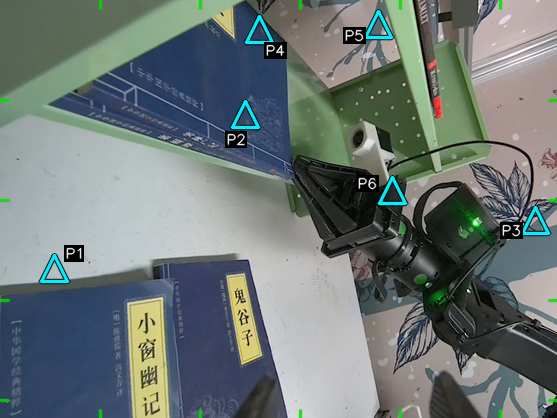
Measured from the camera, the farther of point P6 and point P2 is point P6.
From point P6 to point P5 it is 49.4cm.
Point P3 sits 69.7cm from the camera.
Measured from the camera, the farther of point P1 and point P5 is point P5.
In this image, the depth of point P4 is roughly 29.7cm.
